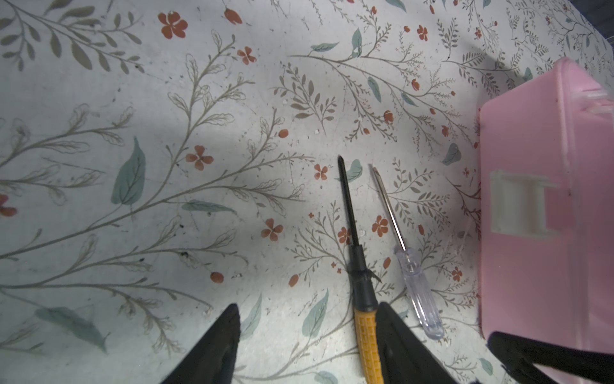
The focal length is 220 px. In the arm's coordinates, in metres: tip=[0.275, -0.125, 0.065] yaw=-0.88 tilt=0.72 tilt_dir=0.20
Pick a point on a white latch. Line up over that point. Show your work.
White latch: at (518, 205)
Going straight down, the gripper lands at: (274, 286)
Error right in the picture ≈ 0.190 m
Error up in the picture ≈ 0.051 m
Picture right, in the arm's axes = (cos(yaw), sin(yaw)) = (cos(-0.88), sin(-0.88)) = (0.637, -0.771)
Picture up, in the arm's axes = (-sin(yaw), cos(yaw)) = (0.771, 0.637)
Move = error right · picture right + error up · picture up = 0.190 · (0.637, -0.771) + 0.051 · (0.771, 0.637) = (0.160, -0.114) m
New position = tip + move = (0.275, -0.125) + (0.160, -0.114) = (0.435, -0.239) m
Length of the move = √(0.160² + (-0.114)²) = 0.196 m
Already lined up (within 0.02 m)? 0.196 ≥ 0.02, so no
